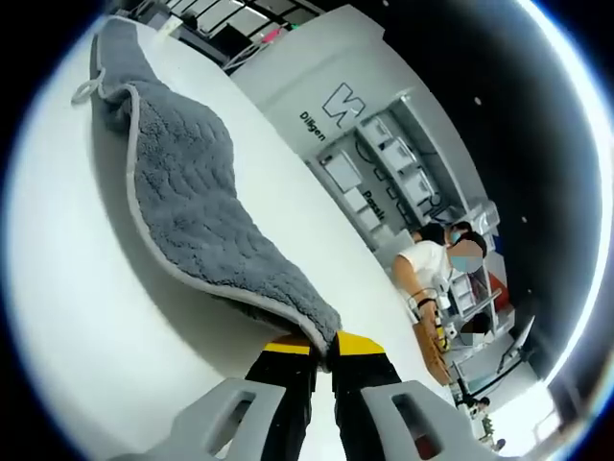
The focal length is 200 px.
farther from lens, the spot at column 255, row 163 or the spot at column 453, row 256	The spot at column 453, row 256
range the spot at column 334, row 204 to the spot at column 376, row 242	1.47 meters
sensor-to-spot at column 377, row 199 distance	2.50 meters
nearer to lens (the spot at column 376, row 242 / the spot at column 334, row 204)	The spot at column 334, row 204
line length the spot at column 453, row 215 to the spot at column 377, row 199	1.14 meters
